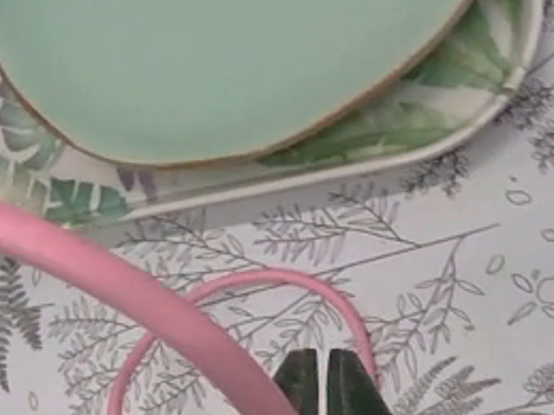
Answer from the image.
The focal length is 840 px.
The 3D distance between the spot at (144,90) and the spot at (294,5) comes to 2.2in.
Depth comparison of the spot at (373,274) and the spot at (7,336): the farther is the spot at (7,336).
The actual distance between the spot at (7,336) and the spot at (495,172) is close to 7.1in.
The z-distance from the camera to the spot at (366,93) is 9.4in.
